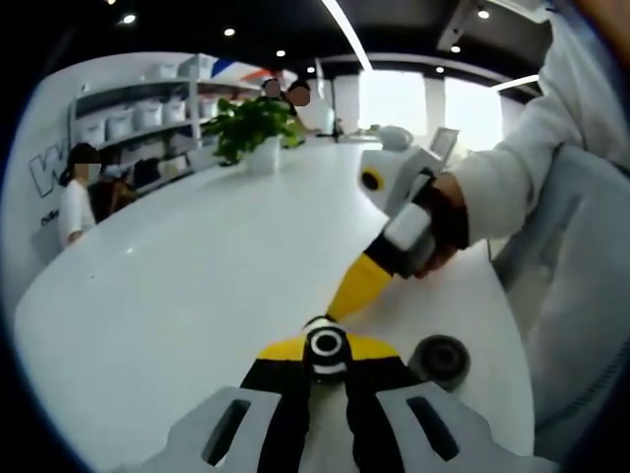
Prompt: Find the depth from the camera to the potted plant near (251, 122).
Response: 57.1 centimeters

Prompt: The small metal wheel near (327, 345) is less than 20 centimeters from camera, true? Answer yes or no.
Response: yes

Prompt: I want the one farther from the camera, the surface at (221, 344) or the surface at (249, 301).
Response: the surface at (249, 301)

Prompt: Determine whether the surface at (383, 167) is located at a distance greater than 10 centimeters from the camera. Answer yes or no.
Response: yes

